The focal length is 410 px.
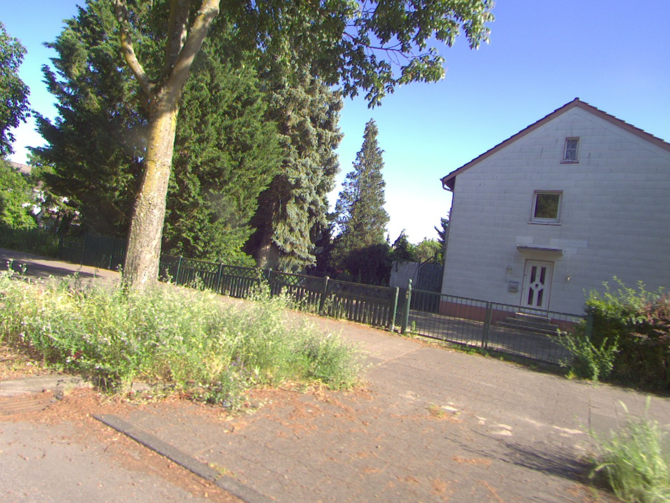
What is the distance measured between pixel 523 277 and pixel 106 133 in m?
15.8

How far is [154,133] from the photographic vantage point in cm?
559

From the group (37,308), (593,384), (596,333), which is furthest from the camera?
(596,333)

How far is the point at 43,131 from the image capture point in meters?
13.1

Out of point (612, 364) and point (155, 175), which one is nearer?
point (155, 175)

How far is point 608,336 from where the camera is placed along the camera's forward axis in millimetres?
8060

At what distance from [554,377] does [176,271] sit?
1130cm

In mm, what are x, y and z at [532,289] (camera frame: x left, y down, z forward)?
(-7762, 1449, 16655)

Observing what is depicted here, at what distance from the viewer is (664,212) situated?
48.6ft

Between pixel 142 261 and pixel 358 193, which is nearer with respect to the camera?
pixel 142 261

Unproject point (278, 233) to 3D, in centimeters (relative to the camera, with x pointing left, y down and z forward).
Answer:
(273, -82, 1974)

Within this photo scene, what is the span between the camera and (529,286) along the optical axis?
16820 mm

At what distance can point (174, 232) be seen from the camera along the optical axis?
14.0 meters

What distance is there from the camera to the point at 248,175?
1406 cm

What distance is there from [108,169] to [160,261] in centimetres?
849

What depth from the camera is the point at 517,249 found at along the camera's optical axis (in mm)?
16705

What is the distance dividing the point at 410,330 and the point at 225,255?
29.2ft

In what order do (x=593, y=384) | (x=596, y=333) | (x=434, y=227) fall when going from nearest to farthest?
(x=593, y=384) < (x=596, y=333) < (x=434, y=227)

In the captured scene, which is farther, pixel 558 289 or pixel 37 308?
pixel 558 289

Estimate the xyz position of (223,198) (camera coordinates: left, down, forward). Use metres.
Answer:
(3.69, -1.67, 13.57)

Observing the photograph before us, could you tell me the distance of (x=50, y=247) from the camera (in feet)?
59.4

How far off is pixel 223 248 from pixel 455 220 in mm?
10024

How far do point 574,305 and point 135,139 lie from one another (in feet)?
56.3
